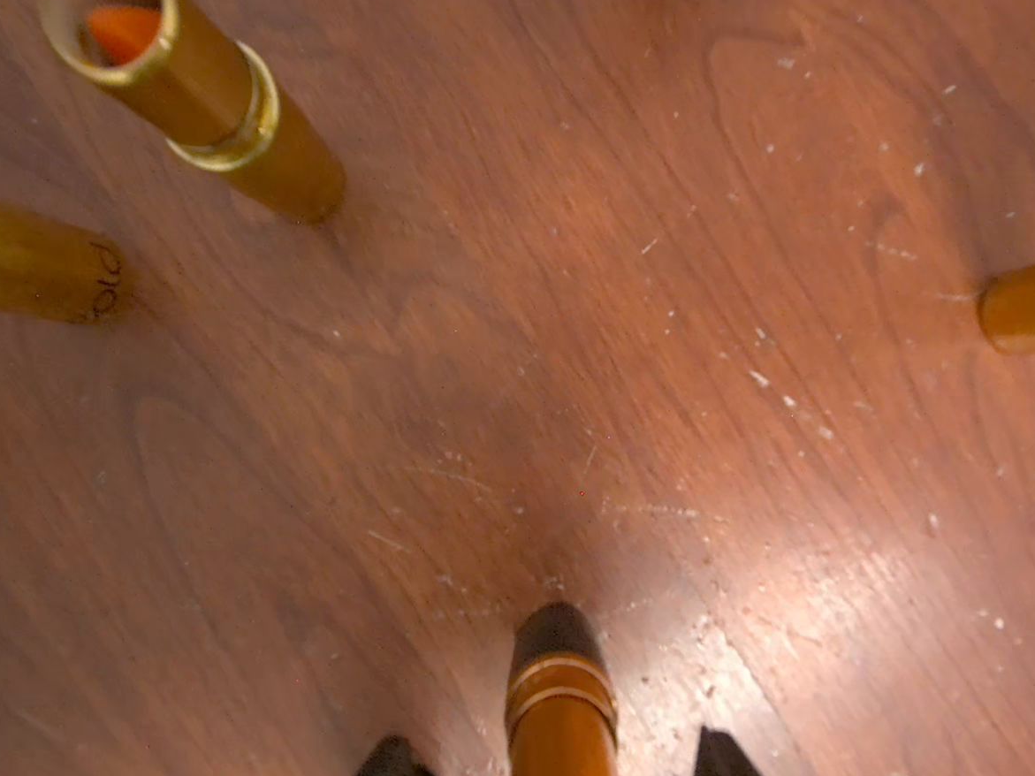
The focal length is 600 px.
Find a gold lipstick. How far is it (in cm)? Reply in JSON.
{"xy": [199, 84], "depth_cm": 8.4}
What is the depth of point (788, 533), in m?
0.137
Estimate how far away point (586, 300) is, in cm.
13.3
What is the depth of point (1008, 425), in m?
0.137
